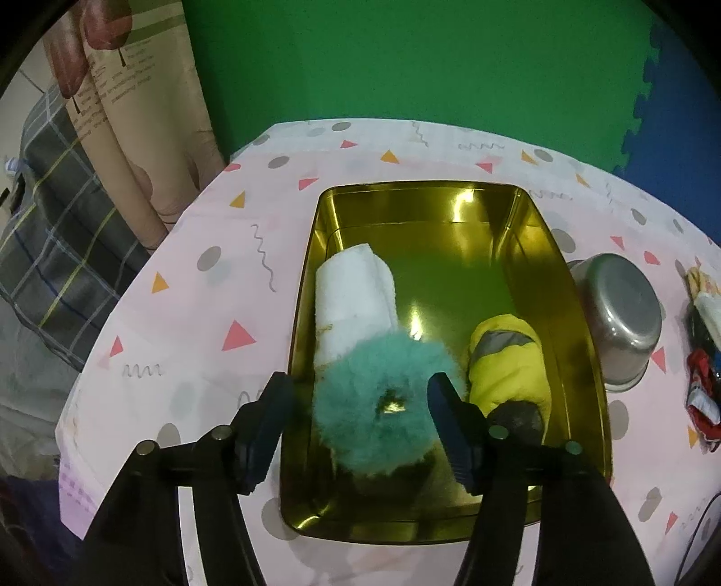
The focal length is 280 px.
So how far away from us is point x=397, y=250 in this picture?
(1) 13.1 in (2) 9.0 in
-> (2) 9.0 in
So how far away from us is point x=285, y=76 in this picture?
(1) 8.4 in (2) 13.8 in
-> (2) 13.8 in
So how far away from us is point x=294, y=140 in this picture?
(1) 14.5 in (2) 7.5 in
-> (1) 14.5 in
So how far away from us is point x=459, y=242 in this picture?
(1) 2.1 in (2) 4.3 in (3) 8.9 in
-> (3) 8.9 in
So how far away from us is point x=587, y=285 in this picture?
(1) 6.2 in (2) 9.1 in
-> (1) 6.2 in
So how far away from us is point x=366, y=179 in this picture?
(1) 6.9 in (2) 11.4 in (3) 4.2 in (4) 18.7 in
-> (2) 11.4 in
